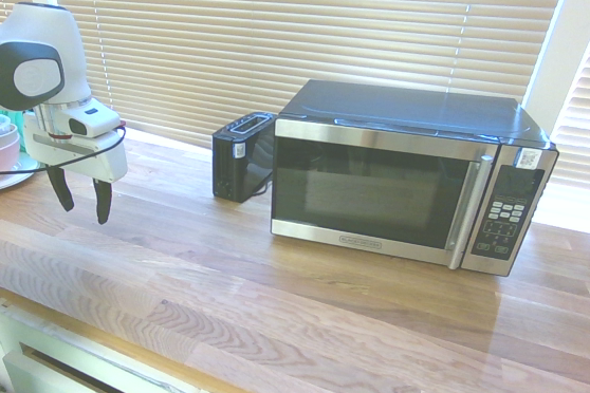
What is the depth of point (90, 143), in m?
0.63
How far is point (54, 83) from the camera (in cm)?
56.2
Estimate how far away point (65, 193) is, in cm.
75.5
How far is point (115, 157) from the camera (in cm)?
64.9
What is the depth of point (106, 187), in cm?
70.3
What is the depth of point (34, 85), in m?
0.54
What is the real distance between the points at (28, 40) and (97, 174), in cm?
21.4
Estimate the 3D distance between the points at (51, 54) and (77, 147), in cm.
15.7
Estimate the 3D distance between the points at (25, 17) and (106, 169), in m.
0.23
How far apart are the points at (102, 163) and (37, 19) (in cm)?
21.1
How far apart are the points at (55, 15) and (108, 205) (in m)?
0.30
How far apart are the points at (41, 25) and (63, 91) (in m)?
0.09
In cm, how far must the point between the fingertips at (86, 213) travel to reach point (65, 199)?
4.6
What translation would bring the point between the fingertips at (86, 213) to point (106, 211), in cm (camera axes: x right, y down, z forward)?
4.7, -0.4, -3.0
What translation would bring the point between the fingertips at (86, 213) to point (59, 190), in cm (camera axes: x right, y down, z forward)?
-4.1, -4.2, -1.5
